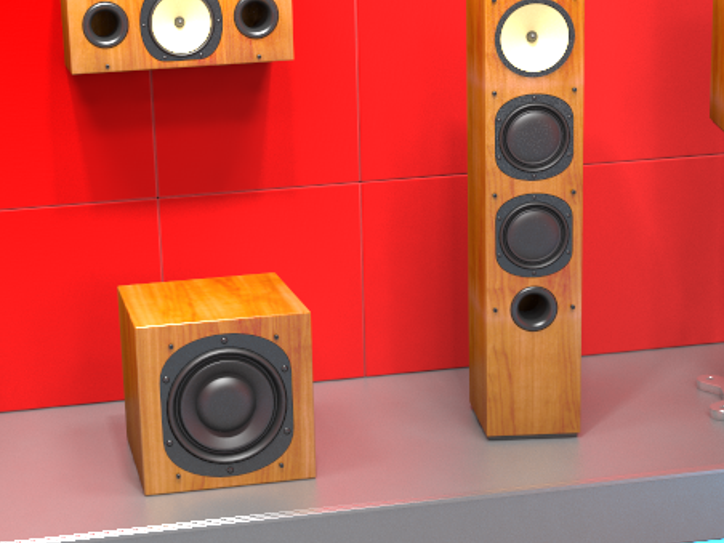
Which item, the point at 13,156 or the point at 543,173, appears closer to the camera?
the point at 543,173

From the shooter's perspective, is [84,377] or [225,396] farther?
[84,377]

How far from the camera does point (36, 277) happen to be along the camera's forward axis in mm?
3333

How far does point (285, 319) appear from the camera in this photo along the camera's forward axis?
287 centimetres

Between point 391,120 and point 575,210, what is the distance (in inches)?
23.9

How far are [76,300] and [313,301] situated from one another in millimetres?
587

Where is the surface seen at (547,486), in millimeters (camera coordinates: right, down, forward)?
(366, 429, 2919)

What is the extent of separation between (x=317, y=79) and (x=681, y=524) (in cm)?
129

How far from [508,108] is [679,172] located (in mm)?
875

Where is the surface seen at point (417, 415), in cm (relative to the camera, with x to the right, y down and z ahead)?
(13, 33, 334)

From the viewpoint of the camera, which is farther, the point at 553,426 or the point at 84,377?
the point at 84,377

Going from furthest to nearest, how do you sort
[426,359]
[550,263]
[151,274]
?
[426,359] > [151,274] > [550,263]

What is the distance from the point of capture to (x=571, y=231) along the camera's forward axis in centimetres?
307

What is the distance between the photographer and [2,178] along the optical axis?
326 cm

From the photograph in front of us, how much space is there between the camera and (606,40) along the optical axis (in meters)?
3.58

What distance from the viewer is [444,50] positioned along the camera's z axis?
3.47m

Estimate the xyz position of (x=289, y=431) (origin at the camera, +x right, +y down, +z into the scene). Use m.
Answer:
(-0.15, 0.33, 2.93)

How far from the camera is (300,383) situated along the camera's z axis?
9.56 ft

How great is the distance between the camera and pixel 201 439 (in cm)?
289

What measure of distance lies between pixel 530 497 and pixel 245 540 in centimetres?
58

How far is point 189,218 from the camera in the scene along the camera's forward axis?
3401 mm

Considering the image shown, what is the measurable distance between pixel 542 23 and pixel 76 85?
3.51 ft

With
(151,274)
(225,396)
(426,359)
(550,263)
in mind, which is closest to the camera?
(225,396)
